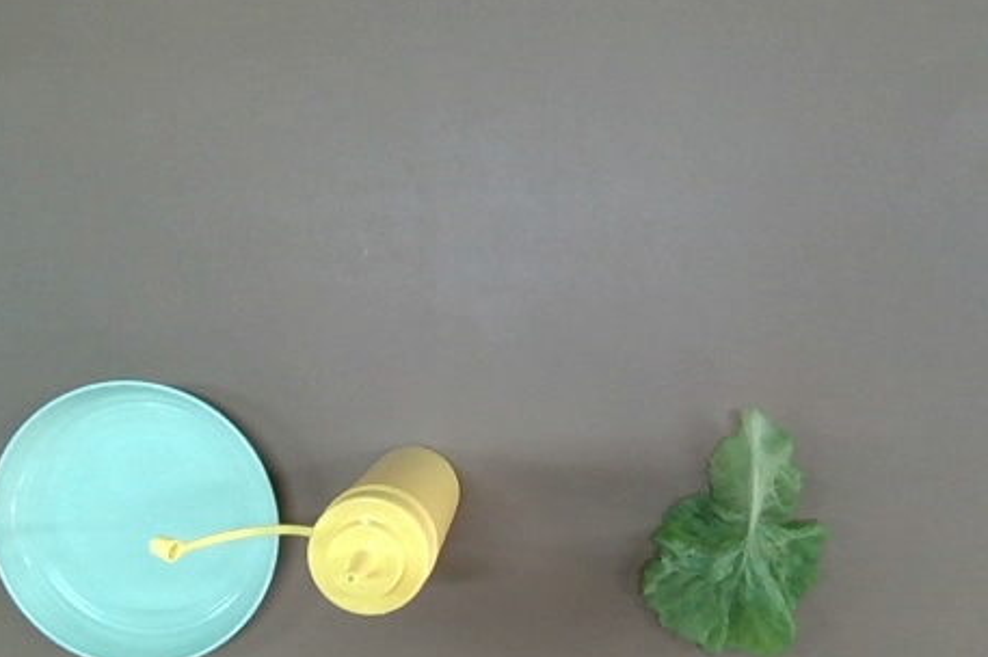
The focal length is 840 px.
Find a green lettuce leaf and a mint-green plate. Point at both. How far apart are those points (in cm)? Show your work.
Green lettuce leaf: at (725, 580), depth ~ 56.4 cm
Mint-green plate: at (124, 465), depth ~ 57.4 cm
Difference in the image plane ~ 41.8 cm
Depth difference = 57.4 - 56.4 = 1.0 cm
Distance = sqrt(difference in the image plane**2 + depth difference**2) = sqrt(41.8**2 + 1.0**2) = 41.8 cm
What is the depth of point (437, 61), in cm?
55.1
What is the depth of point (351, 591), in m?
0.410
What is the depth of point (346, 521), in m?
0.409
